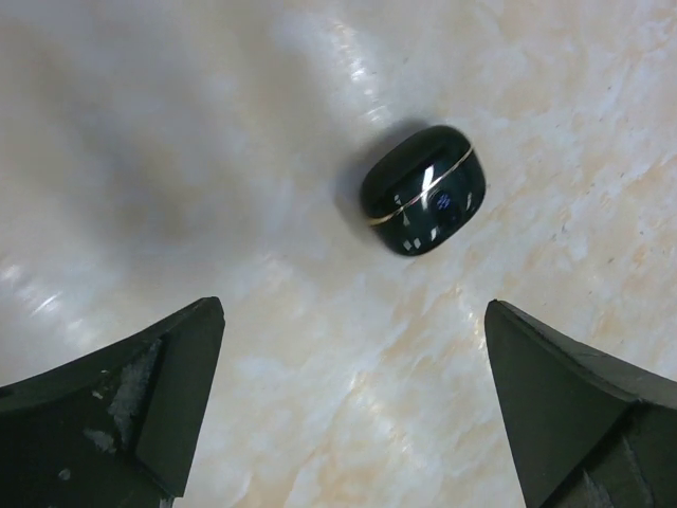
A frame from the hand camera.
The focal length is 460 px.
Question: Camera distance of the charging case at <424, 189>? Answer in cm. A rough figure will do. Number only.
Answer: 18

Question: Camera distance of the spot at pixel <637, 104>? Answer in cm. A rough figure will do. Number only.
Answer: 23

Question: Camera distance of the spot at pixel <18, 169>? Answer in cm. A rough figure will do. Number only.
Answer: 15

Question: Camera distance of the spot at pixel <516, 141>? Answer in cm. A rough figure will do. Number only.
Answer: 21

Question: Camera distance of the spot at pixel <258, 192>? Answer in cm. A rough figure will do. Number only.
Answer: 18

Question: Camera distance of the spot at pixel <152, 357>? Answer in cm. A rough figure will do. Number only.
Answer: 10

